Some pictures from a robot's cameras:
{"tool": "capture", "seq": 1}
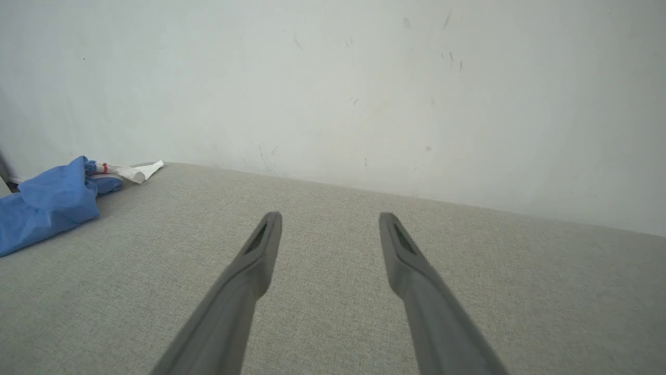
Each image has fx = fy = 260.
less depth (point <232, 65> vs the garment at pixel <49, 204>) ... the garment at pixel <49, 204>
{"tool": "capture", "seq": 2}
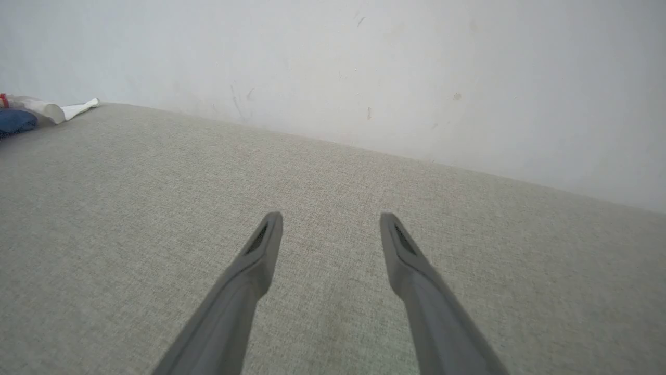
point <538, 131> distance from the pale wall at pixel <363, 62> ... 26.2 centimeters
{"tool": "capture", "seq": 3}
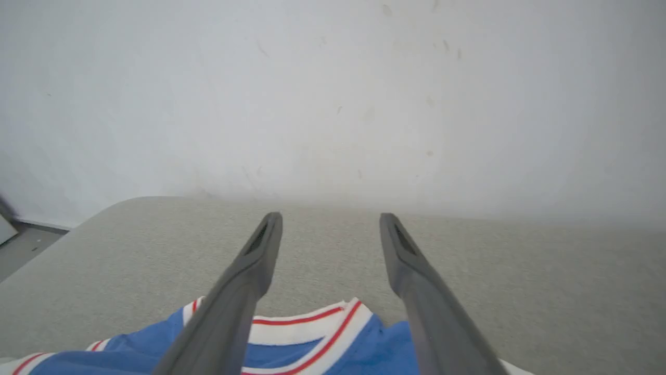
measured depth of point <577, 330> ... 20.4 centimeters
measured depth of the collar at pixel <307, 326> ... 23.4 centimeters
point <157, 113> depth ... 55.3 centimeters
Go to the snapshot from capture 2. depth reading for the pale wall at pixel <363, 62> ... 37.4 centimeters
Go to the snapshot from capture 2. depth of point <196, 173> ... 22.8 centimeters
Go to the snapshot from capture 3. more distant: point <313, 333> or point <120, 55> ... point <120, 55>
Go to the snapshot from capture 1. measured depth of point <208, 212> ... 36.2 centimeters
